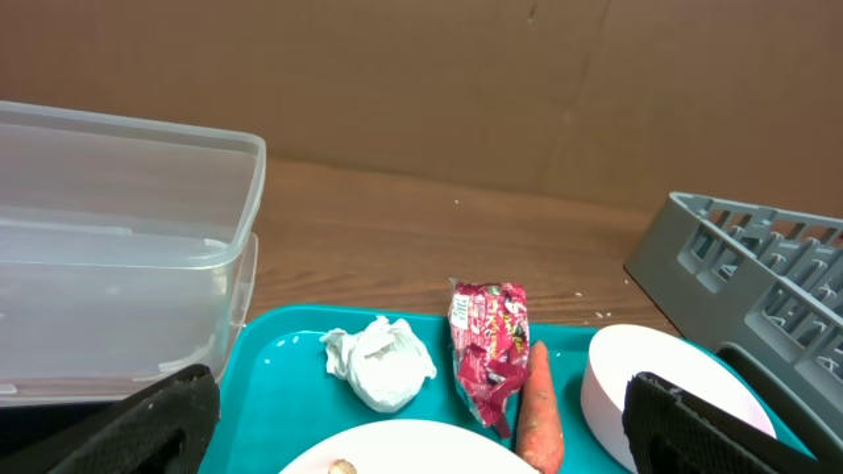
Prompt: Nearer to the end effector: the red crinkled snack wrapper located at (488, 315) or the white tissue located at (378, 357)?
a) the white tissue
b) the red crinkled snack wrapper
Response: a

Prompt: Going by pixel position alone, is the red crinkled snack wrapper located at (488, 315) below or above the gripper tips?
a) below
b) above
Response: b

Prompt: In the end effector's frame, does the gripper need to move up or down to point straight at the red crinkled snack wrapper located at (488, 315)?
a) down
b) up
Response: a

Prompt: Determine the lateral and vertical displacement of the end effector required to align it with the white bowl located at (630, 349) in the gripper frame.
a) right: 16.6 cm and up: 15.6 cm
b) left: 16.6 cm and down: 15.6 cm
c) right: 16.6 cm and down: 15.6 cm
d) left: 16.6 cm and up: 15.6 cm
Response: c

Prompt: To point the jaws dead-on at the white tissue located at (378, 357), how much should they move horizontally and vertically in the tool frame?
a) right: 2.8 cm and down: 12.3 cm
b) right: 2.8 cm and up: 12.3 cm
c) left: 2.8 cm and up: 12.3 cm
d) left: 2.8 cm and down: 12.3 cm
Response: d

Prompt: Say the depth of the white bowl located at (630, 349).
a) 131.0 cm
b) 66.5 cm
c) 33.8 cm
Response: c

